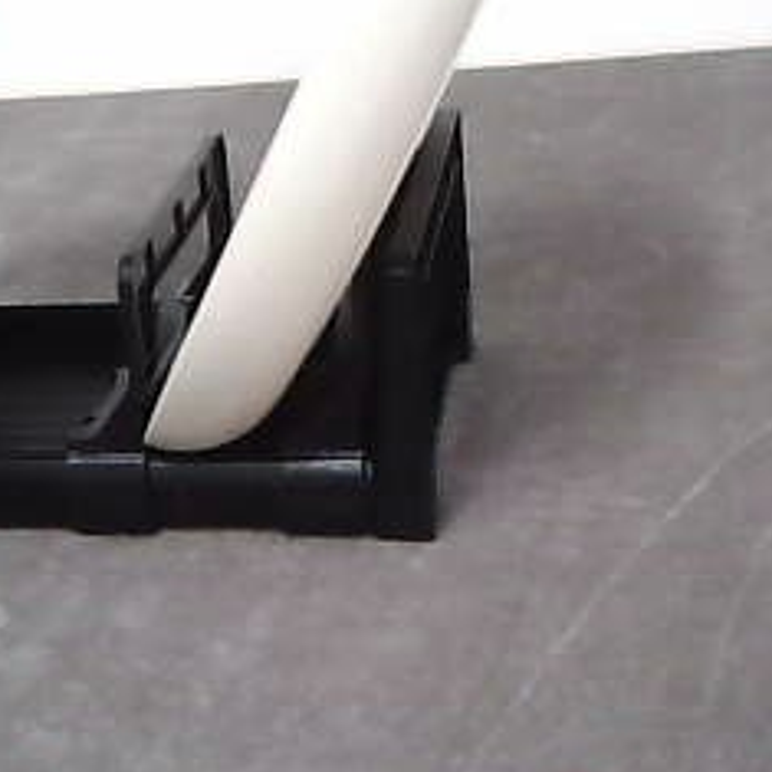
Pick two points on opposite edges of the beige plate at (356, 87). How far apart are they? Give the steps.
Actual size: about 2.9 cm
Opposite edges: (292, 96), (420, 148)
Size in pixels = sqrt((420 - 292)^2 + (148 - 96)^2) = 138 px
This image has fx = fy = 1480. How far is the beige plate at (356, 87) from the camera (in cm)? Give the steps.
Distance = focal length * actual size / size in pixels = 1480 * 2.9 / 138 = 31.1 cm
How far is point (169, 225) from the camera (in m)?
0.400
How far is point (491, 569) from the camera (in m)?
0.375
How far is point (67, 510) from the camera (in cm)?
41.3
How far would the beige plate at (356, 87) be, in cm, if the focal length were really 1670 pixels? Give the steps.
Distance = focal length * actual size / size in pixels = 1670 * 2.9 / 138 = 35.1 cm
